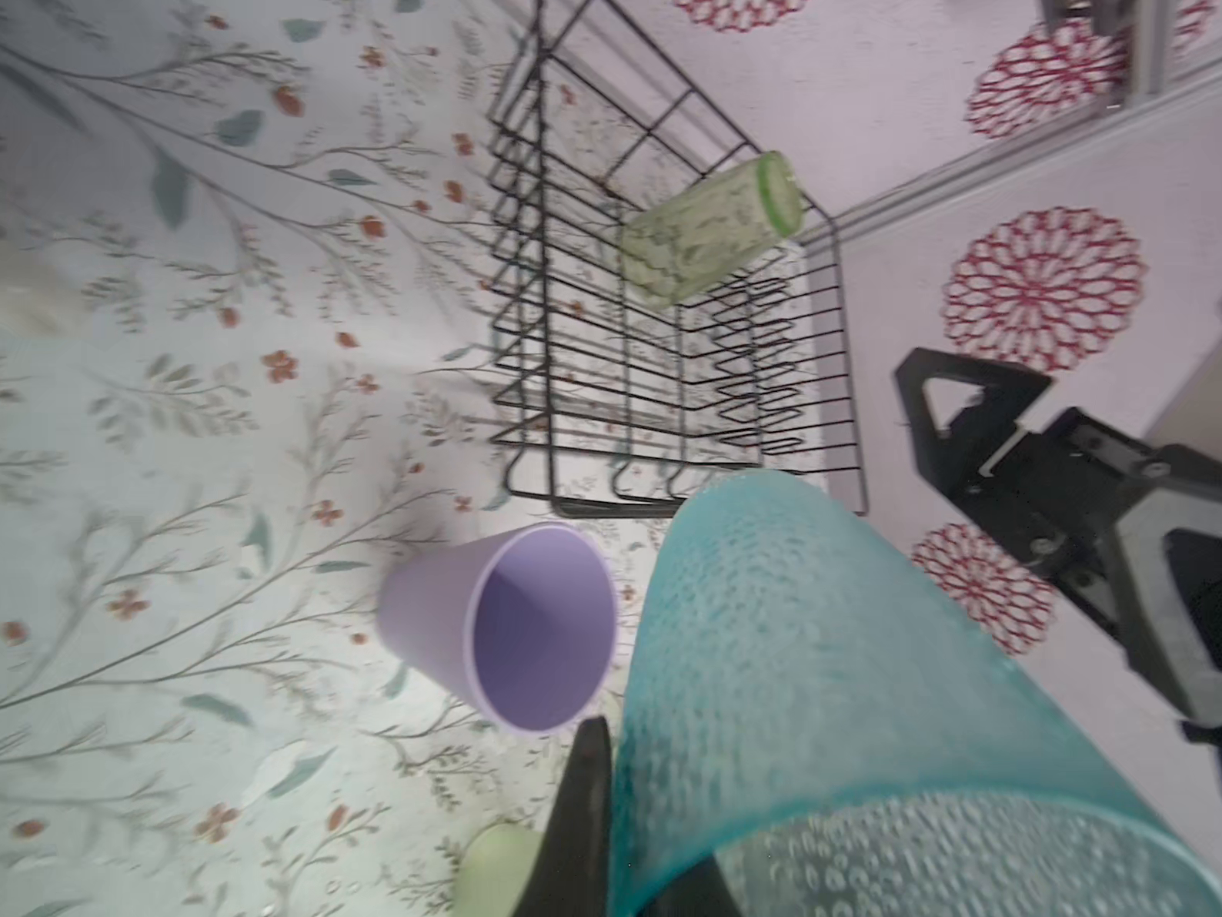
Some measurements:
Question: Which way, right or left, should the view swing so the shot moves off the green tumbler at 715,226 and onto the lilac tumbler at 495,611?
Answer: Left.

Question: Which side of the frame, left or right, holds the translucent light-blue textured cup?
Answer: Right.

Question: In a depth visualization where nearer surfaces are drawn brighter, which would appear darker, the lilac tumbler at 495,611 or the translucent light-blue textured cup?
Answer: The lilac tumbler.

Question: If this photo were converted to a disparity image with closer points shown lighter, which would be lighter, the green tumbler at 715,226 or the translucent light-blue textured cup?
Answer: The translucent light-blue textured cup.

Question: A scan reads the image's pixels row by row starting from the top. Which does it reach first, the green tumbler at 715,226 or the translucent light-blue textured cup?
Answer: The green tumbler.

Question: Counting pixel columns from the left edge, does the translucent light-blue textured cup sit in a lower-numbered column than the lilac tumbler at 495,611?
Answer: No.

